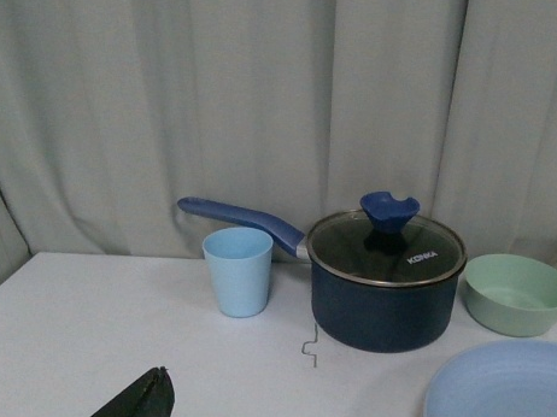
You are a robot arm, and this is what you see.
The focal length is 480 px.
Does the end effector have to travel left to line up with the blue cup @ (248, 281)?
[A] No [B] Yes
B
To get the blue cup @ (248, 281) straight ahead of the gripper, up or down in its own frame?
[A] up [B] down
B
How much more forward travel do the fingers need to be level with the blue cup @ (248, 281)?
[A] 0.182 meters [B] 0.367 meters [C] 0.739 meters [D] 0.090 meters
B
